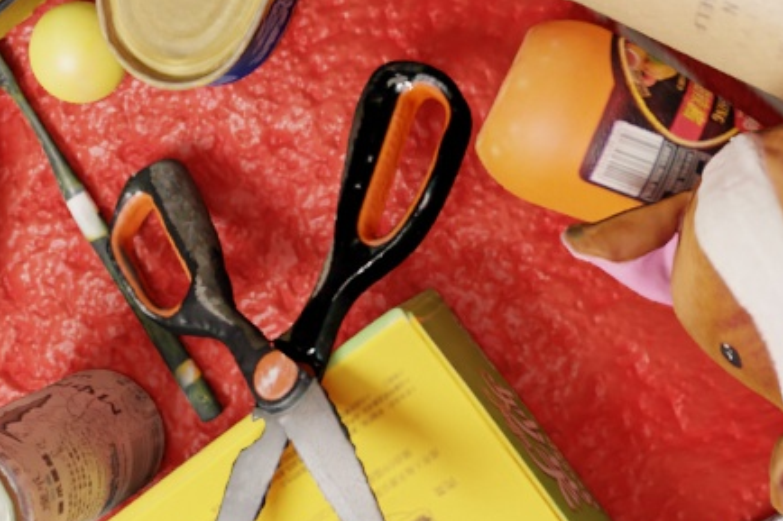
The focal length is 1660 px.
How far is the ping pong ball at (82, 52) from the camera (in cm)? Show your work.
Edges: (51, 8), (94, 103)
Actual size ≈ 4.2 cm
Size in the image = √((94 - 51)² + (103 - 8)²) = 104 px
Depth = focal length × actual size / size in the image = 1660 × 4.2 / 104 = 67.0 cm
